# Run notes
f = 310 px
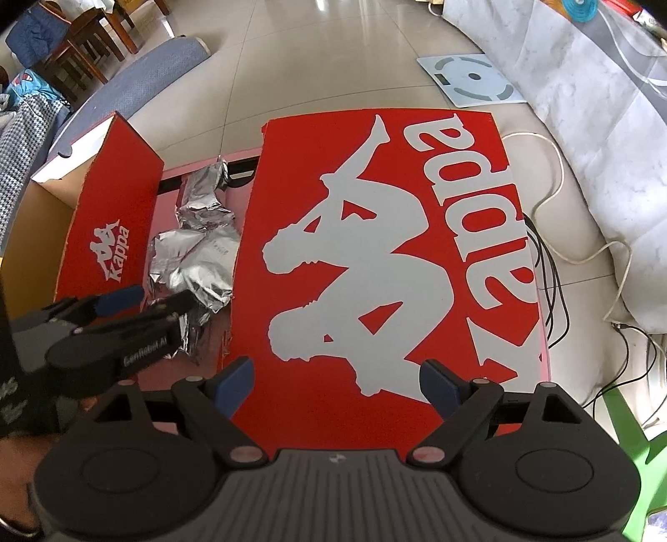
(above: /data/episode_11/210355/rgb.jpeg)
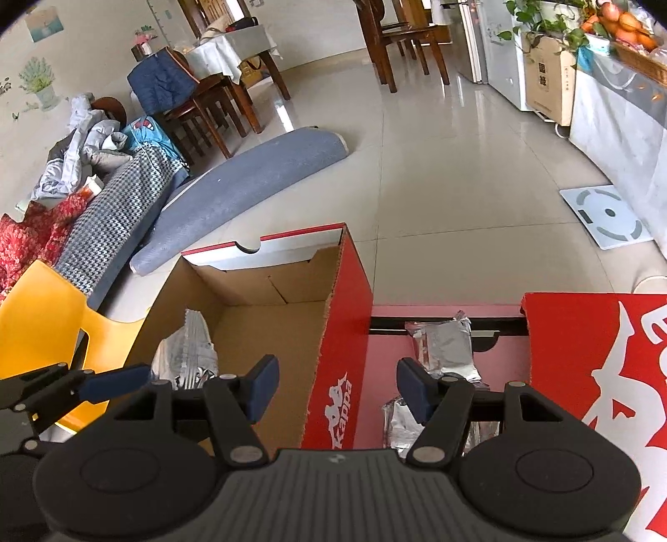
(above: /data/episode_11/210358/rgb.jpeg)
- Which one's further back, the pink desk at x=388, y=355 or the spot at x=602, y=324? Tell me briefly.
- The pink desk at x=388, y=355 is more distant.
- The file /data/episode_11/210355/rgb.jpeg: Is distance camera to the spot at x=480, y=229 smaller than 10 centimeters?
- No.
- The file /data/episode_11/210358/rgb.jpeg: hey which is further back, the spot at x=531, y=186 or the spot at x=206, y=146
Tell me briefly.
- I think the spot at x=206, y=146.
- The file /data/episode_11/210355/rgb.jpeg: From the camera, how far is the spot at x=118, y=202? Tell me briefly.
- I'd say 27.5 centimeters.
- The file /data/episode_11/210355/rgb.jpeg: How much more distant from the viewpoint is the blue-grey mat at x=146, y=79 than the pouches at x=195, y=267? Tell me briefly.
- Close to 58.5 centimeters.
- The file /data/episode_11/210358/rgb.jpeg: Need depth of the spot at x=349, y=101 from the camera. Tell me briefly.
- Estimated at 177.0 centimeters.
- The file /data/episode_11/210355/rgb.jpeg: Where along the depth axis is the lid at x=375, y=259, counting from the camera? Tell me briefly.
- It's roughly 23.0 centimeters from the lens.
